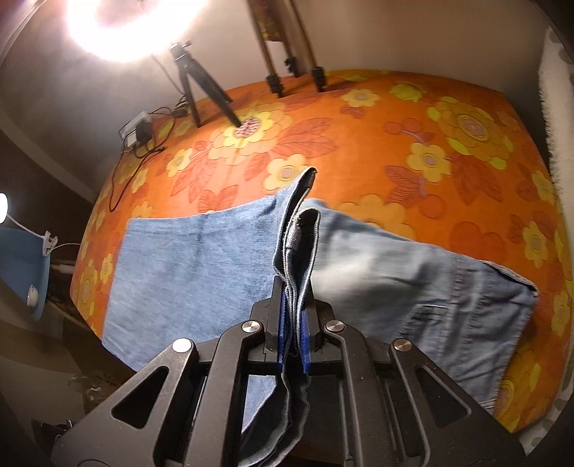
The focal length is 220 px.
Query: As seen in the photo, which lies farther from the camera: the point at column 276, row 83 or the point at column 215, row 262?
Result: the point at column 276, row 83
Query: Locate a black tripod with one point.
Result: column 207, row 86
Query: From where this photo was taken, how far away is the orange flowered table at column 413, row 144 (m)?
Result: 0.261 m
